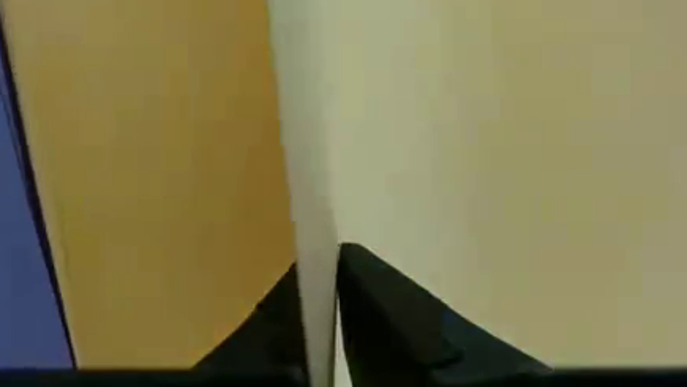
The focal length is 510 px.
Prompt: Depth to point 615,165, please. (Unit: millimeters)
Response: Estimated at 163 millimeters.

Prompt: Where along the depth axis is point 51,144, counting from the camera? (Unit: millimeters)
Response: 119 millimeters.

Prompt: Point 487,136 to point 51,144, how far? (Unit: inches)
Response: I'd say 4.6 inches.

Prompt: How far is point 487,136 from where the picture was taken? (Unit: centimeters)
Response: About 14.9 centimeters from the camera.

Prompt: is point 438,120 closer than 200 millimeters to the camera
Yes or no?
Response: yes

